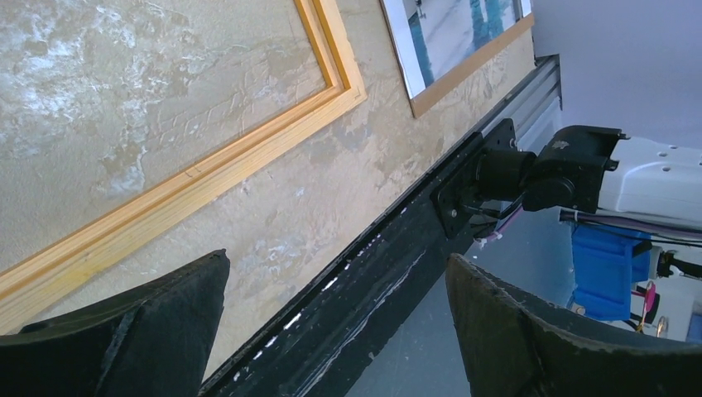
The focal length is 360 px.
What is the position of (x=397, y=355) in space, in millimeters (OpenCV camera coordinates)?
(46, 171, 395)

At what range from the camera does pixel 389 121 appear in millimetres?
339

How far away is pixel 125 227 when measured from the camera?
19.9cm

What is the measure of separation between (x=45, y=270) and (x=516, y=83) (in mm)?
555

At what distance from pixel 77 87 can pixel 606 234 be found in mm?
855

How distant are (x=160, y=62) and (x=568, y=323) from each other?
22.9 cm

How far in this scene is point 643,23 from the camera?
19.44 inches

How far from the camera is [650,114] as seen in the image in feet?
1.801

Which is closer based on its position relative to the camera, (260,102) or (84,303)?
(84,303)

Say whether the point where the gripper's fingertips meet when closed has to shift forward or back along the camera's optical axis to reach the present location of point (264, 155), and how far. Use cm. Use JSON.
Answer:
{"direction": "forward", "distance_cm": 9.8}

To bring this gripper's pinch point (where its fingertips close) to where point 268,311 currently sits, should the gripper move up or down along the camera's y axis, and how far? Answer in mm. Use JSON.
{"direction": "down", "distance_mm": 60}

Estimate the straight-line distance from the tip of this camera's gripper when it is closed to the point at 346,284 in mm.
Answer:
190

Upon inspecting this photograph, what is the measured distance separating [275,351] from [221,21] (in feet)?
0.801

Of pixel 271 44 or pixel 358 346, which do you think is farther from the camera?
pixel 358 346

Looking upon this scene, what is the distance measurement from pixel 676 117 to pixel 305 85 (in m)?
0.582

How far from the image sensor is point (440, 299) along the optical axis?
44.1 centimetres

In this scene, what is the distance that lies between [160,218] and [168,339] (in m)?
0.134

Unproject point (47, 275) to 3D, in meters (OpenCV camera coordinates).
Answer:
(-0.157, 0.038, 0.179)

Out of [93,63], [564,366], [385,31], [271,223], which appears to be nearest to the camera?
[564,366]

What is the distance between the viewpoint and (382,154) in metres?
0.339

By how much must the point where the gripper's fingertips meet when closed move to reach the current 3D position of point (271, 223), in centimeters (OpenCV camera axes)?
(-5.5, -0.8, 11.8)

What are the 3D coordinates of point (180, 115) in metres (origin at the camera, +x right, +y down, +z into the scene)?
(-0.106, -0.052, 0.214)

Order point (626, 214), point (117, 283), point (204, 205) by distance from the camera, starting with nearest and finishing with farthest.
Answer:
1. point (117, 283)
2. point (204, 205)
3. point (626, 214)

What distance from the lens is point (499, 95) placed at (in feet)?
1.577

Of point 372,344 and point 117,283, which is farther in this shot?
point 372,344

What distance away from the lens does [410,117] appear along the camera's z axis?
0.358m

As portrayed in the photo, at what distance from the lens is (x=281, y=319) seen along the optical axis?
286 mm
